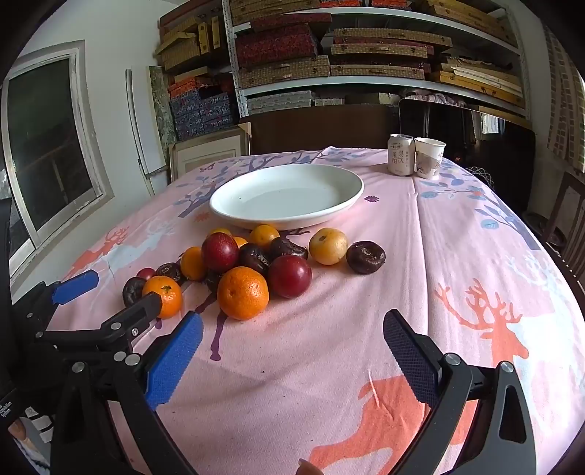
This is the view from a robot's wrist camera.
If the paper cup seen at (430, 156) were shoved to the right across the picture, would it head toward the edge or the middle?
A) the middle
B) the edge
B
Would a small pan to the left move the drink can seen at (401, 154) closer to the edge of the picture?
A) no
B) yes
B
Imagine looking back at the camera from the far side of the scene. Would the paper cup seen at (430, 156) be on your left or right compared to the red plum seen at (290, 275)?
A) left
B) right
A
Suppose a sound pulse were emitted from the camera. Which would it hit sooner, the red plum seen at (290, 275) or the paper cup seen at (430, 156)?
A) the paper cup
B) the red plum
B
Would a person facing the camera see the red plum seen at (290, 275) to the left of the drink can seen at (401, 154)?
A) yes
B) no
B
If a depth map placed the drink can seen at (401, 154) at the distance where the red plum seen at (290, 275) really is, would the mapped distance for the drink can seen at (401, 154) be too high or too low?
A) too high
B) too low
B
